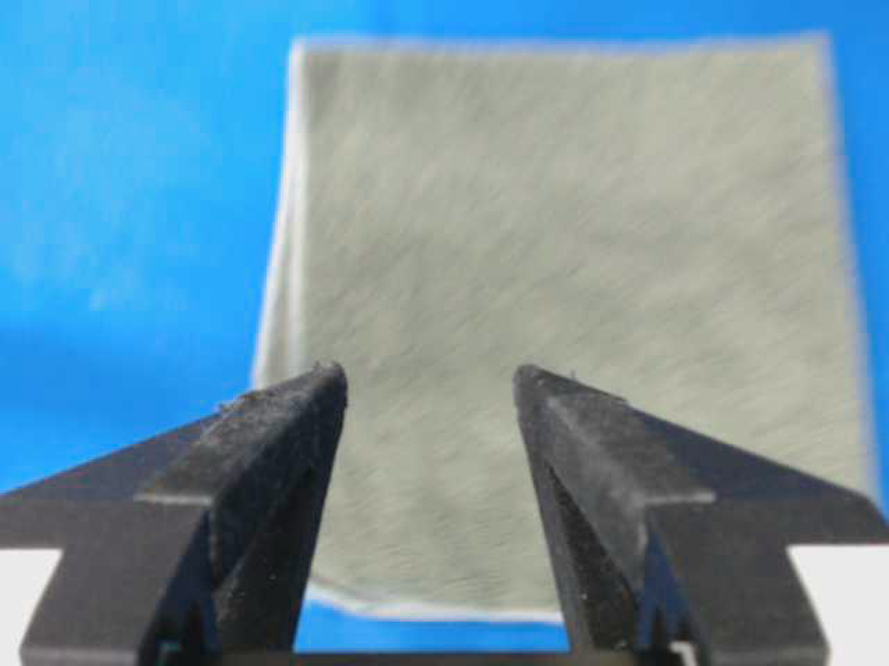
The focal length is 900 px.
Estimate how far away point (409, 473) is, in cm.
35.2
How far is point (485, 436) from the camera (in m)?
0.36
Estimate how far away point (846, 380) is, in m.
0.36
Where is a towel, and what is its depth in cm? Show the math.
Location: (556, 250)
Opposite edges: (258, 335), (858, 328)
Span in the image = √((858 − 258)² + (335 − 328)²) = 600 px
Actual span ≈ 24.8 cm
Depth = focal length × actual span / span in the image = 900 × 24.8 / 600 = 37.2 cm
